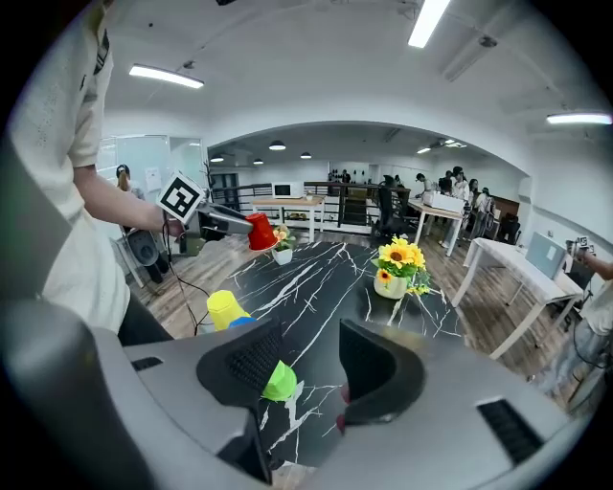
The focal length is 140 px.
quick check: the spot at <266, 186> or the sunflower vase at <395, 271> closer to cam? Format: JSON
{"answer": "sunflower vase at <395, 271>"}
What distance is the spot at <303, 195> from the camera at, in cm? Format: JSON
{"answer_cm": 238.6}
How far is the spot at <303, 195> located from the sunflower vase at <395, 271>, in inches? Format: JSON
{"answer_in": 89.7}
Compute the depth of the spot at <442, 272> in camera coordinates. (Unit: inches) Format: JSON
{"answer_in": 66.4}
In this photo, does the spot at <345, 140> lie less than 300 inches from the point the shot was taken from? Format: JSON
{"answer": true}
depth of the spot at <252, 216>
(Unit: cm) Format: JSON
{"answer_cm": 31.7}
